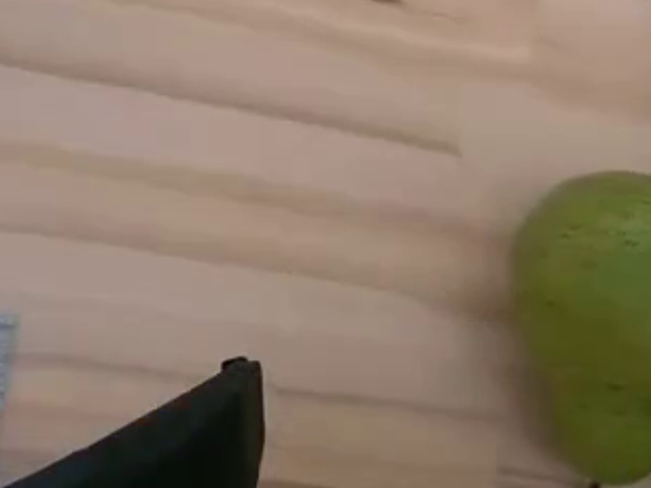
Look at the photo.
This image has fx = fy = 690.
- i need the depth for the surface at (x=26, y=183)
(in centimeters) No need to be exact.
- 24 centimeters
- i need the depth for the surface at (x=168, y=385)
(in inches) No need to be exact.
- 9 inches
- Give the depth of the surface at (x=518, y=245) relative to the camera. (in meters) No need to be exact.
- 0.20 meters
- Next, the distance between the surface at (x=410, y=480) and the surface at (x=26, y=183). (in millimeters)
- 156 millimeters
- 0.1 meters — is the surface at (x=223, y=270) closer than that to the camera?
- no
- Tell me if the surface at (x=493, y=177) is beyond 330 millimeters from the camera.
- no
